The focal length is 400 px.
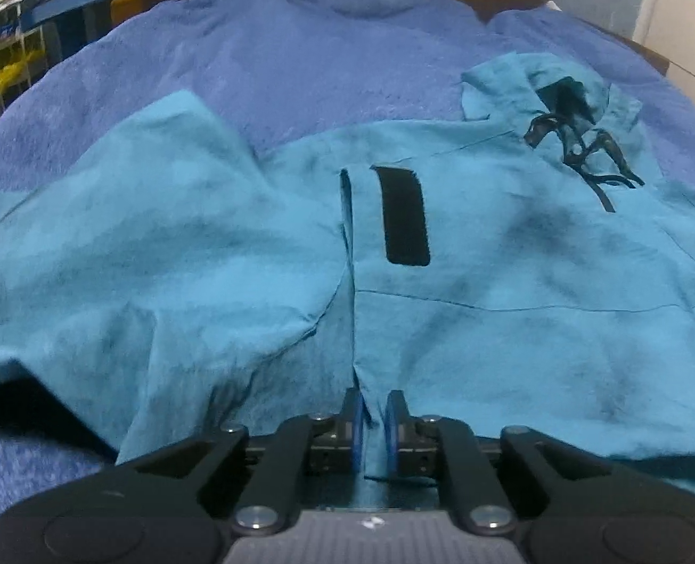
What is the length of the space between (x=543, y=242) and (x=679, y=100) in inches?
35.75

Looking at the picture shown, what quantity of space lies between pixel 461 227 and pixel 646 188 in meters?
0.303

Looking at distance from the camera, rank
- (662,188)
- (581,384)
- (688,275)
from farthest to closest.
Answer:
1. (662,188)
2. (688,275)
3. (581,384)

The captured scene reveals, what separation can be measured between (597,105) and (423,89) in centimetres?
25.3

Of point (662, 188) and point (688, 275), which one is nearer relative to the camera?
point (688, 275)

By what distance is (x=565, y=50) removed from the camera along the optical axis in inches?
36.74

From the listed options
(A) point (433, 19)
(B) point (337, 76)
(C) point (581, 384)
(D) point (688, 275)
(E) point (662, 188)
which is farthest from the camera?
(A) point (433, 19)

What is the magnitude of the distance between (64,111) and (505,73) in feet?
2.092

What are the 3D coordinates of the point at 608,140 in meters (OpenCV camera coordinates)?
(0.334, -0.191, 0.417)

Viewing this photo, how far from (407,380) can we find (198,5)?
3.870 ft

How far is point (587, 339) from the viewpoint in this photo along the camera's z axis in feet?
0.707

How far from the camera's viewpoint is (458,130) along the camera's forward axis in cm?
36.8

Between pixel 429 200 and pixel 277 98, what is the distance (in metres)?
0.301

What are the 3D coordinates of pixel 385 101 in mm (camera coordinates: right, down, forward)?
(46, -231, 476)

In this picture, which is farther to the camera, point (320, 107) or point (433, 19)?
point (433, 19)

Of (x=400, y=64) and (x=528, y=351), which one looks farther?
(x=400, y=64)

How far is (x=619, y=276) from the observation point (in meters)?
0.267

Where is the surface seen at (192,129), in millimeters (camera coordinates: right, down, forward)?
(-116, -115, 269)

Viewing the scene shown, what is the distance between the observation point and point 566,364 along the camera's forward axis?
20.0cm

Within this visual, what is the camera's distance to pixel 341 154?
0.335m

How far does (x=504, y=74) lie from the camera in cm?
47.8

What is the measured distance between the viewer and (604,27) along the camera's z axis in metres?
1.587

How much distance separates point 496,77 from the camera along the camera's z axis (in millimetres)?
489
